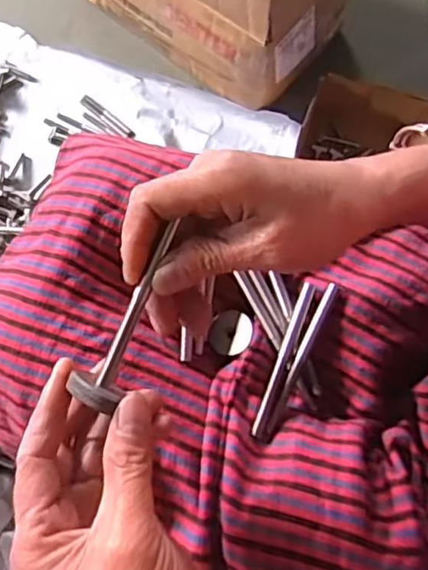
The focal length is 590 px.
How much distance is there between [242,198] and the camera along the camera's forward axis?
0.883ft

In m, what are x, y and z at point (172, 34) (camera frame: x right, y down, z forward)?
(-0.054, -0.347, 0.769)

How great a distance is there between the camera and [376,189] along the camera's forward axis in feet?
0.955

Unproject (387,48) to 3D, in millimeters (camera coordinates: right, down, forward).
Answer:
(260, -356, 874)

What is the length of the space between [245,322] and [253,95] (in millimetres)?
473

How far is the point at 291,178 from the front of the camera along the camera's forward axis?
0.273m

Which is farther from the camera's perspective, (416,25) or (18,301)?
(416,25)

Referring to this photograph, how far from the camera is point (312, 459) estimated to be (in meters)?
0.361

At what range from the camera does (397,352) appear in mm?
385

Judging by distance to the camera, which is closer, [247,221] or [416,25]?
[247,221]

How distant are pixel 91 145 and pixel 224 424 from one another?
21.0cm

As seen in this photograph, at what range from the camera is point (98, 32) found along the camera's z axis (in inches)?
34.08

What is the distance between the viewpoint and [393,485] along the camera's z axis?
366 millimetres

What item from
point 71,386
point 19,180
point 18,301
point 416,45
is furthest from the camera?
point 416,45

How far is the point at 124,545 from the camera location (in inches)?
9.96

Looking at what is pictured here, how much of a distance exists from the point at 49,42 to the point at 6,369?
65.3cm

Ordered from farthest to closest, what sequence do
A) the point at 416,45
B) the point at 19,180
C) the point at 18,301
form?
the point at 416,45 > the point at 19,180 > the point at 18,301

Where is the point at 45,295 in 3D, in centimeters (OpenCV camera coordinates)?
(-10.5, 0.5, 36.6)

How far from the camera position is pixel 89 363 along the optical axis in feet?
1.186

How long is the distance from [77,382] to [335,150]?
615 millimetres

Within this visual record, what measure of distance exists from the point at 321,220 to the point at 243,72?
20.69 inches

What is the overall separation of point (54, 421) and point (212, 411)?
115 millimetres

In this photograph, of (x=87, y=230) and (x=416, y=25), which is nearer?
(x=87, y=230)
